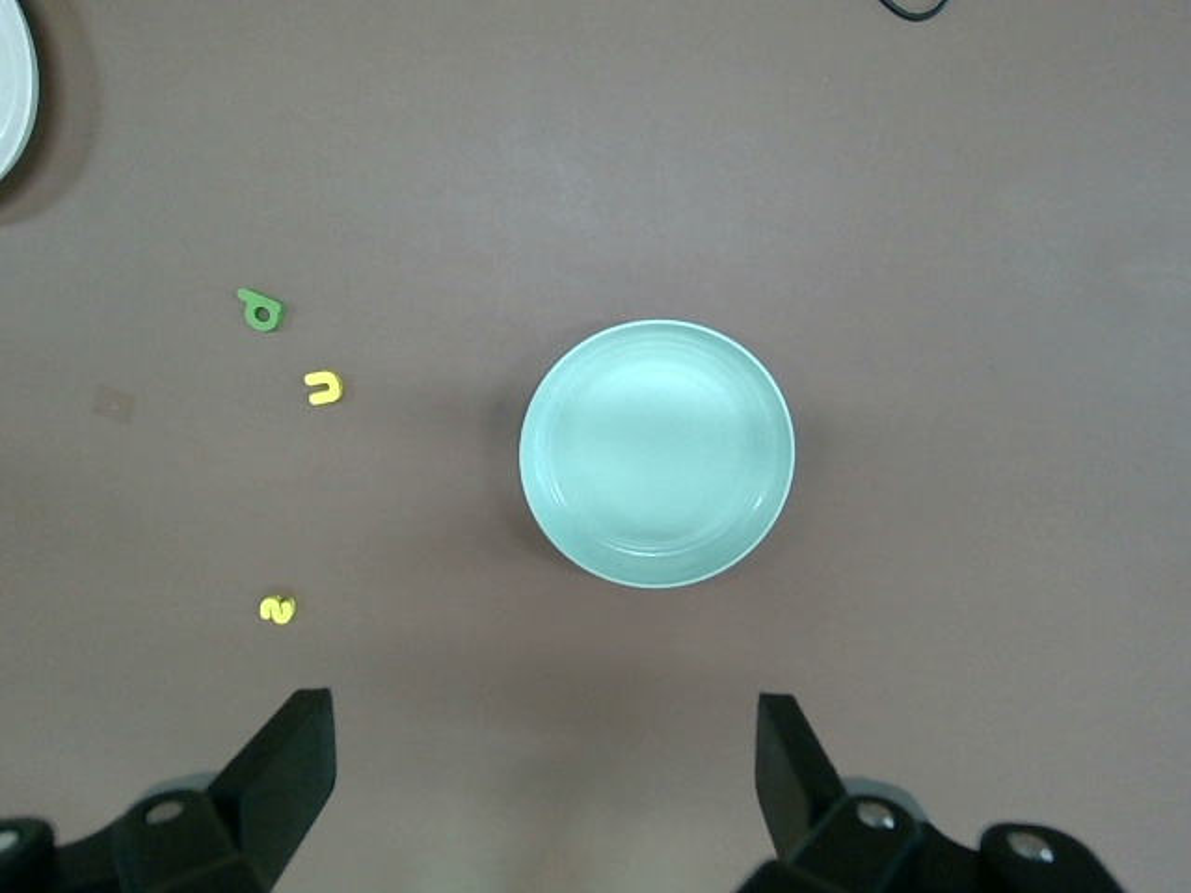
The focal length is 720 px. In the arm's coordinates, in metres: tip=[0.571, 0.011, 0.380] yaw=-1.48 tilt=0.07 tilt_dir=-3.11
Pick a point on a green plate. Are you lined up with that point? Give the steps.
Green plate: pixel (655, 453)
Going straight down, the gripper lands at: (582, 437)
Offset right in the image ≈ 0.054 m
Offset up in the image ≈ -0.012 m
Image right, in the arm's axes = (cos(yaw), sin(yaw)) = (cos(-1.48), sin(-1.48)) = (0.091, -0.996)
Image up, in the arm's axes = (-sin(yaw), cos(yaw)) = (0.996, 0.091)
Move = offset right × image right + offset up × image up = 0.054 × (0.091, -0.996) + (-0.012) × (0.996, 0.091) = (-0.007, -0.055) m
Target = tip + move = (0.571, 0.011) + (-0.007, -0.055) = (0.564, -0.044) m
Length of the move = √((-0.007)² + (-0.055)²) = 0.055 m
Lined up (within 0.02 m)? 0.055 ≥ 0.02, so no
